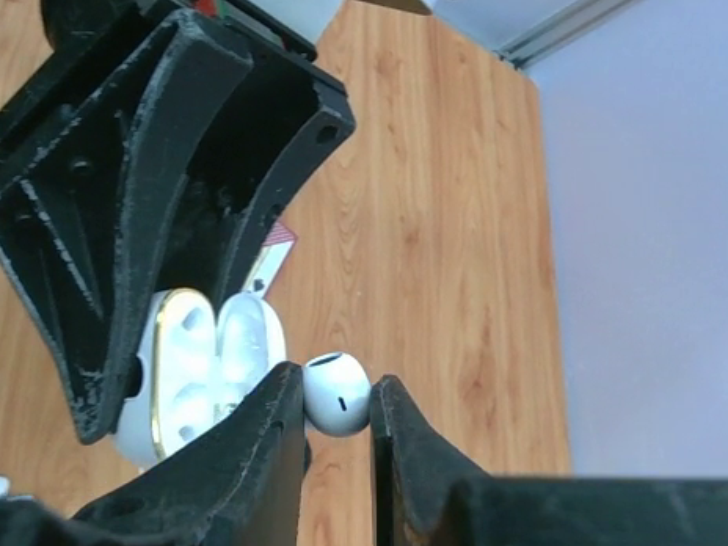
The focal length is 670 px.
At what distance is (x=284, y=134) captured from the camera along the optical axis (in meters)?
0.21

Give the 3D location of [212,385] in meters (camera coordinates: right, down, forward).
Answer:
(-0.046, 0.034, 0.201)

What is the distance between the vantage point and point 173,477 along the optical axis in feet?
0.29

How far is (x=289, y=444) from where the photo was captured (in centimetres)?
11.8

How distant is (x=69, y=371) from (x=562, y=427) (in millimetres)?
642

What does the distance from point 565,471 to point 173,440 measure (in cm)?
63.7

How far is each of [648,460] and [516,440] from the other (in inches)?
5.30

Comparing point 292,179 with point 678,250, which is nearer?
point 292,179

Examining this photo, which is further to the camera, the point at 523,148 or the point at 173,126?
the point at 523,148

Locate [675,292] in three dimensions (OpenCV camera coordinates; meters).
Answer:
(0.324, 0.021, 0.698)

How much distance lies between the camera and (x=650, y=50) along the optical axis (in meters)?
0.79

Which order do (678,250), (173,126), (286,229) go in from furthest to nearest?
(678,250), (286,229), (173,126)

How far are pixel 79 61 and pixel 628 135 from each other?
717 mm

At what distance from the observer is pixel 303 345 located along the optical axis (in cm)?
54.3

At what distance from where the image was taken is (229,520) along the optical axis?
7.0 cm

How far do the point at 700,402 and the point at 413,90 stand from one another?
0.43 m

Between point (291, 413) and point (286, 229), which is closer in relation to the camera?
point (291, 413)

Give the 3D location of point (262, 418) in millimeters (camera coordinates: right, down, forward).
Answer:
(-17, 25, 113)

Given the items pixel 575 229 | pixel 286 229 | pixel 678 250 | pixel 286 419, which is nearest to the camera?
pixel 286 419

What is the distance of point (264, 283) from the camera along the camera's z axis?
0.51m

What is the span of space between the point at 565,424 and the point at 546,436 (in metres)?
0.04

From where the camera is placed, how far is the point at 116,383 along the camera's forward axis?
0.19 metres

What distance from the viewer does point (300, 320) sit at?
548 mm
